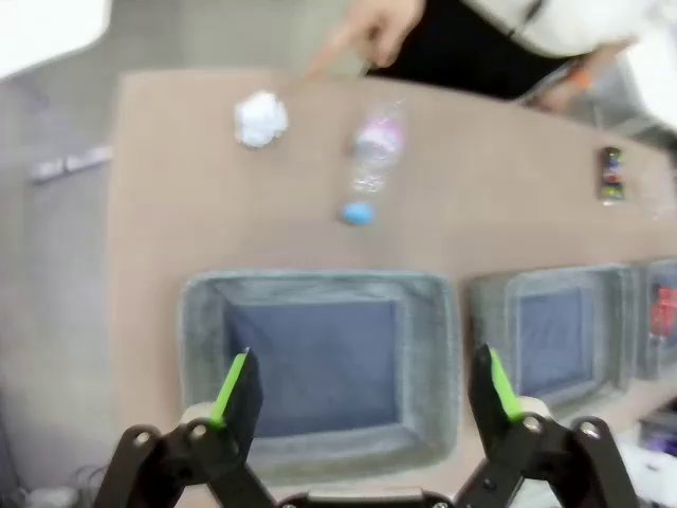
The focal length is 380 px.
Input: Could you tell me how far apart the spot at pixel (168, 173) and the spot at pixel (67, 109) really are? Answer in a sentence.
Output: The estimated distance from the spot at pixel (67, 109) to the spot at pixel (168, 173) is 125 centimeters.
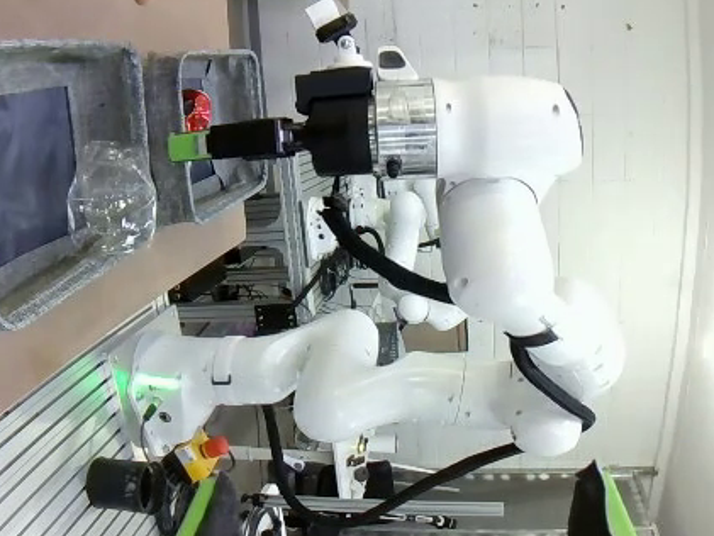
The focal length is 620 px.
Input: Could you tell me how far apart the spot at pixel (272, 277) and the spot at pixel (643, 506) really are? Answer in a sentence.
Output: The estimated distance from the spot at pixel (643, 506) to the spot at pixel (272, 277) is 312 centimeters.
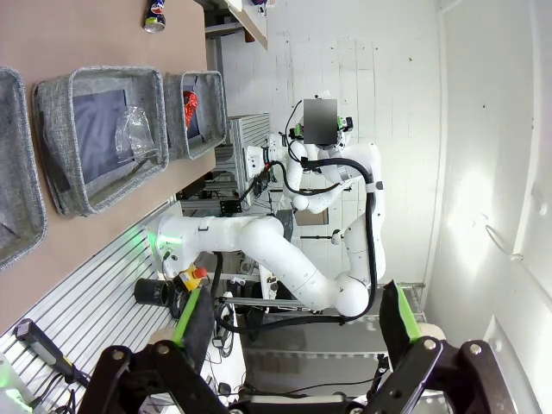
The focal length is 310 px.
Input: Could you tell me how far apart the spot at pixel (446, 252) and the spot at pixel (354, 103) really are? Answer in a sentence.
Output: The estimated distance from the spot at pixel (354, 103) to the spot at pixel (446, 252) is 206 centimeters.
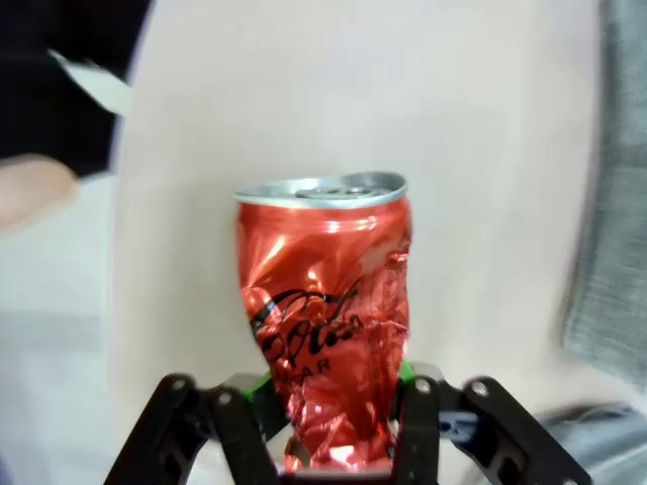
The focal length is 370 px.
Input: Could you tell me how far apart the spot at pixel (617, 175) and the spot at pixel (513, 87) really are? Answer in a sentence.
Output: The estimated distance from the spot at pixel (513, 87) to the spot at pixel (617, 175) is 9 centimeters.
